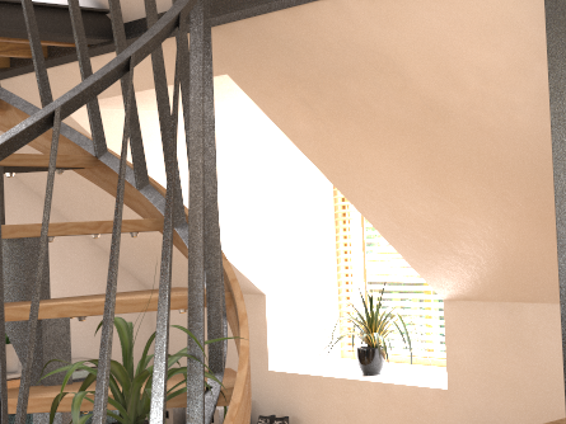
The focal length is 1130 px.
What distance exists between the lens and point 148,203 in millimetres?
3862

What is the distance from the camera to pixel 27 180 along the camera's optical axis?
724cm

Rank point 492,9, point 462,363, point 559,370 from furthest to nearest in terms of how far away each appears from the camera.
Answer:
point 462,363 → point 559,370 → point 492,9

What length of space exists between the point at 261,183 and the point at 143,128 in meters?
0.90

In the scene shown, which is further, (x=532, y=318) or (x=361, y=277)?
(x=361, y=277)

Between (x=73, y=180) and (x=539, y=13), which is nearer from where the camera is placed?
(x=539, y=13)

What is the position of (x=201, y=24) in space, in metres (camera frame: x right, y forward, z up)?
(-0.21, 2.94, 0.49)

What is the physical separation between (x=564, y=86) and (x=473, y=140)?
1306mm

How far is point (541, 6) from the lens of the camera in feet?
12.0

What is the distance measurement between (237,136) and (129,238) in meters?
1.02

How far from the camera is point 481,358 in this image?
18.5ft

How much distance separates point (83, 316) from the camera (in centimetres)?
330

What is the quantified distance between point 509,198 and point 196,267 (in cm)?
223

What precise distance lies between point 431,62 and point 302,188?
304cm

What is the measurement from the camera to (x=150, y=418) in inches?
102

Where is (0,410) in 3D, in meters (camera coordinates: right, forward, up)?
(-0.48, 1.97, -0.34)

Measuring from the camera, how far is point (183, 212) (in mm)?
3609

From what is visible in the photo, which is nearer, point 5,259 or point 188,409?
point 188,409

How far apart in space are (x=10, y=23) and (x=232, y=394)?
7.91 ft

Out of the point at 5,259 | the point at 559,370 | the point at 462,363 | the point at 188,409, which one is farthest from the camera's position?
the point at 462,363

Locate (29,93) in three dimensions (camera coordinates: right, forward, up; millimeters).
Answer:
(-1350, 6122, 638)

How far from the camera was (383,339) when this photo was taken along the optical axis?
630 centimetres

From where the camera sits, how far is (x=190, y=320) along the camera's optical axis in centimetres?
281
